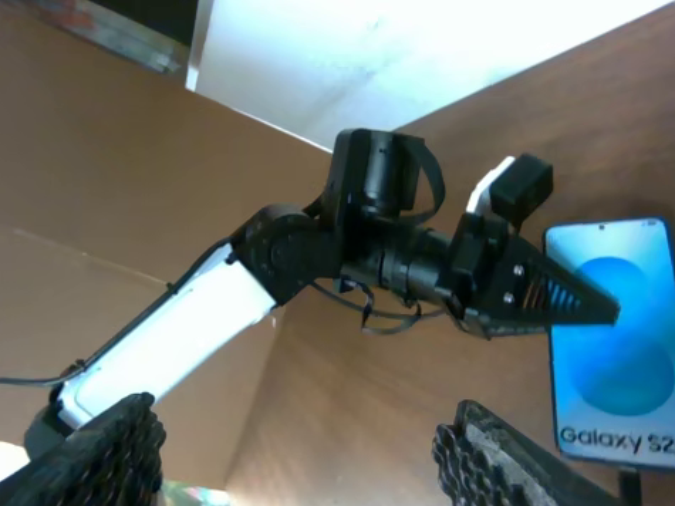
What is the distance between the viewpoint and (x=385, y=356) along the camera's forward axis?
0.606m

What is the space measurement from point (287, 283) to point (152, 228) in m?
0.674

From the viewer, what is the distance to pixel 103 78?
0.873m

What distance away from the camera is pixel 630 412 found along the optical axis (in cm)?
29.7

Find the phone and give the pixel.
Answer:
(623,338)

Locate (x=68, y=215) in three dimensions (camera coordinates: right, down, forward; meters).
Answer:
(-0.524, -0.073, 0.860)

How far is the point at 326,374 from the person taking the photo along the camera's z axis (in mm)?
744

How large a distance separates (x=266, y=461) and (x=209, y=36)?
0.743 meters

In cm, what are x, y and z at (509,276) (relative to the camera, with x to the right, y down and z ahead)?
(11.3, 1.6, 31.5)

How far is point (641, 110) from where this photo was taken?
15.46 inches

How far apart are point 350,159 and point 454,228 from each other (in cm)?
26.0

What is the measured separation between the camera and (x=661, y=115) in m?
0.375

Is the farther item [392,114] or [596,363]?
[392,114]

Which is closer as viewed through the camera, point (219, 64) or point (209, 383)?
point (219, 64)

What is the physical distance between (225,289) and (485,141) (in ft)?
1.275

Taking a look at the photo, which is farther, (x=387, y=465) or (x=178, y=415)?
(x=178, y=415)

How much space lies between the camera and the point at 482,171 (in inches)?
22.06

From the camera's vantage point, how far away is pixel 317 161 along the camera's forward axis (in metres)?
1.076
